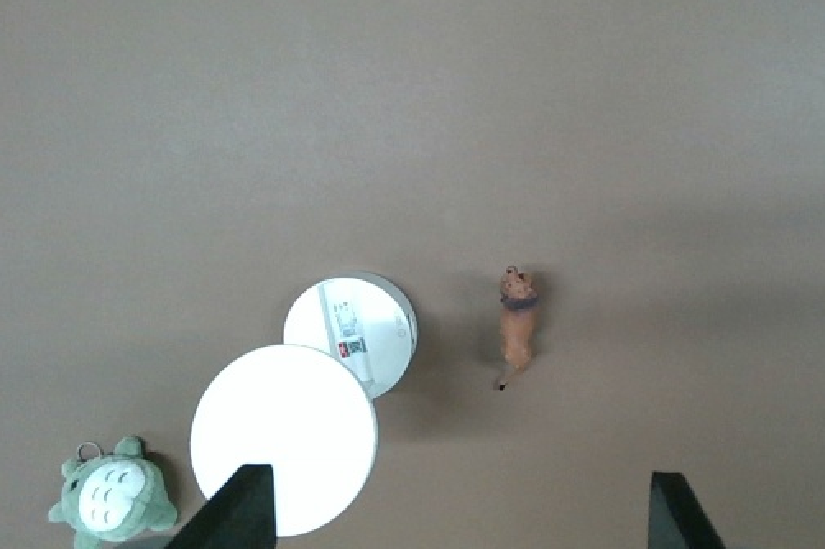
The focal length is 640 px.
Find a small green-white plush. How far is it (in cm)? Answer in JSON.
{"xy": [112, 497], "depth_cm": 58.2}
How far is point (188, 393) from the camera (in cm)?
62.5
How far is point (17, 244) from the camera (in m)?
0.603
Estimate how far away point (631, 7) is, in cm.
56.1
